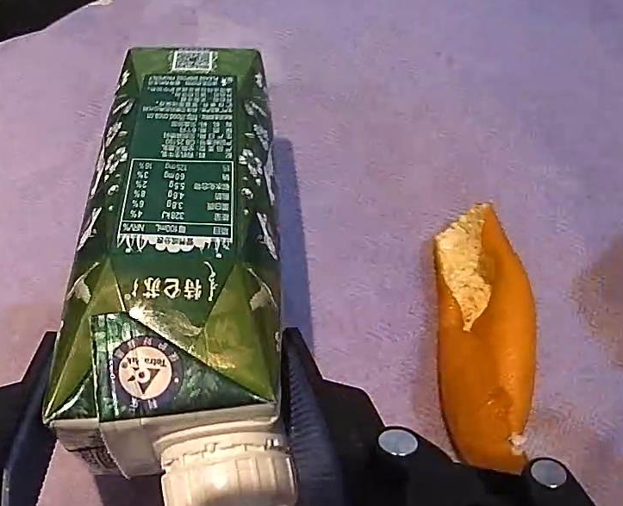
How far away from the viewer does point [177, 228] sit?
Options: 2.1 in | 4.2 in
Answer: 4.2 in
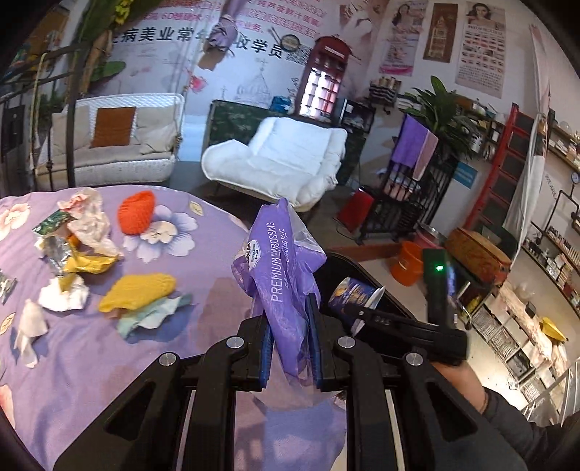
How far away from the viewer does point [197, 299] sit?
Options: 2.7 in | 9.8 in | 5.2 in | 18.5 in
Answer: 9.8 in
